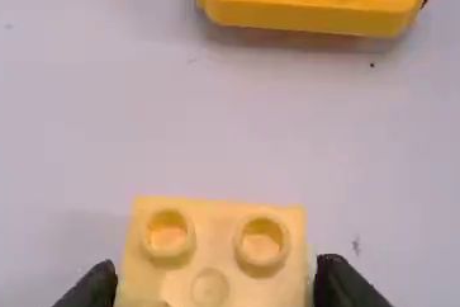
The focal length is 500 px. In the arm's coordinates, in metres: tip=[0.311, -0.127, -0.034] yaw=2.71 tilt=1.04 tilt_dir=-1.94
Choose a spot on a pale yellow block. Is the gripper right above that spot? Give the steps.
Pale yellow block: at (208, 289)
Spot straight below the gripper: (219, 286)
Offset right in the image ~ 0.000 m
Offset up in the image ~ -0.004 m
Image right, in the arm's axes = (cos(yaw), sin(yaw)) = (cos(2.71), sin(2.71)) = (-0.908, 0.418)
Image up, in the arm's axes = (-sin(yaw), cos(yaw)) = (-0.418, -0.908)
Move = offset right * image right + offset up * image up = 0.000 * (-0.908, 0.418) + (-0.004) * (-0.418, -0.908) = (0.002, 0.004) m
New position = tip + move = (0.311, -0.127) + (0.002, 0.004) = (0.313, -0.123) m
Length of the move = sqrt(0.002**2 + 0.004**2) = 0.004 m
Lined up (within 0.02 m)? 0.004 < 0.02, so yes
